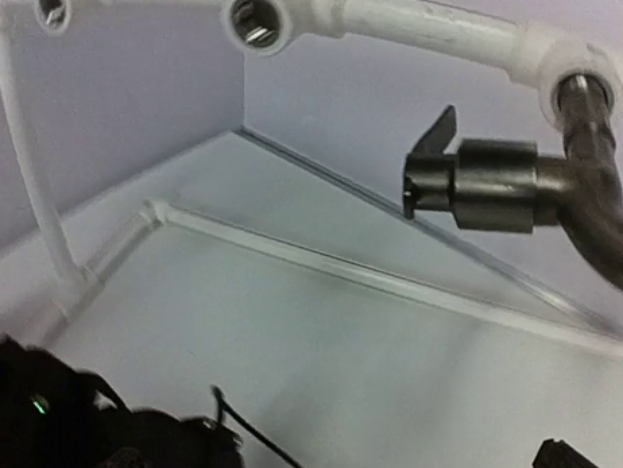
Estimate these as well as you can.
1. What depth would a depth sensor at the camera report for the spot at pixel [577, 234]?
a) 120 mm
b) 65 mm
a
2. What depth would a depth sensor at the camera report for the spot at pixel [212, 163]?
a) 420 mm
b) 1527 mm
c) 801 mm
c
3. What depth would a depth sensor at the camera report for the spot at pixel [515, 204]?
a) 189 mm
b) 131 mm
b
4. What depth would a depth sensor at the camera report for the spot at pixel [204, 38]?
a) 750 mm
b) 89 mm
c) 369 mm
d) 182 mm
a
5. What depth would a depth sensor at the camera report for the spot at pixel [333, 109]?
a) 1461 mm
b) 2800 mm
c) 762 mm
c
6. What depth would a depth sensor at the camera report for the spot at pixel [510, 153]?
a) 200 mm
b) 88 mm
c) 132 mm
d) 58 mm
c
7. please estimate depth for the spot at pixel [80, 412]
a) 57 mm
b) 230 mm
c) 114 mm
b
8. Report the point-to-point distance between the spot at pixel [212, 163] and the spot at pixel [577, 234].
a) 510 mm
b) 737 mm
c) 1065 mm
b
